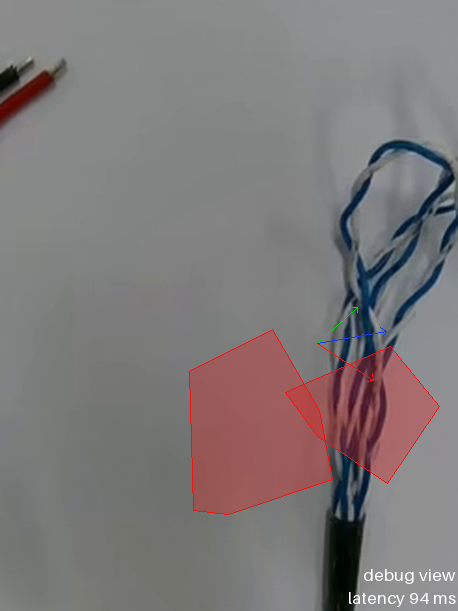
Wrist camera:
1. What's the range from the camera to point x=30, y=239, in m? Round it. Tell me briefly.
I'd say 0.12 metres.
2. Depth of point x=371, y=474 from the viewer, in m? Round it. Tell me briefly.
I'd say 0.12 metres.
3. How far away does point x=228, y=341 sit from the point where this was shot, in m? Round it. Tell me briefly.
Looks like 0.12 metres.
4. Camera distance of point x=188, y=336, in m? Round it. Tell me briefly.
Estimated at 0.12 metres.
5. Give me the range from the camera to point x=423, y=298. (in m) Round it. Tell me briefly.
Somewhere near 0.12 metres.
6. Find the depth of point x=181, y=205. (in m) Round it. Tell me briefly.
About 0.12 metres.
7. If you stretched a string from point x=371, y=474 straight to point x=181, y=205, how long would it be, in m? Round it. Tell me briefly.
0.05 metres or so.
